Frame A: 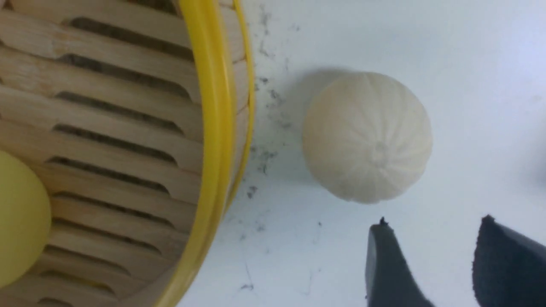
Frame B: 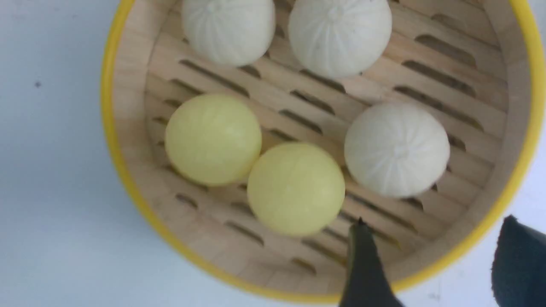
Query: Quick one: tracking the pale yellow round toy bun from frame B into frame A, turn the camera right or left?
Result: right
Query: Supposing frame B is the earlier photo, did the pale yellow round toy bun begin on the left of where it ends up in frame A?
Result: yes
